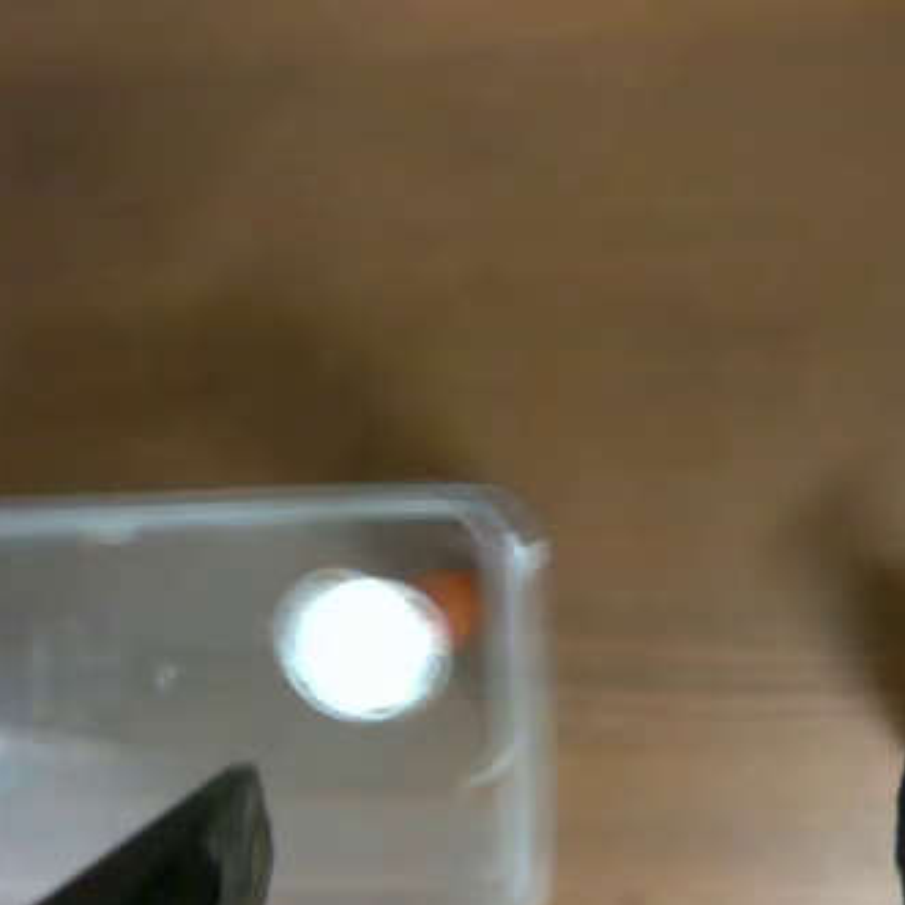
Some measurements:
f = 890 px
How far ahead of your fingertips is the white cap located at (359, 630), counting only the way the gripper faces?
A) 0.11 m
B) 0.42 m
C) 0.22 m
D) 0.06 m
A) 0.11 m
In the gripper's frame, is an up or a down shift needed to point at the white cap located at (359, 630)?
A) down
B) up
A) down
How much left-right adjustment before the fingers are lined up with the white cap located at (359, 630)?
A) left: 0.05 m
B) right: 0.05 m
A) left: 0.05 m
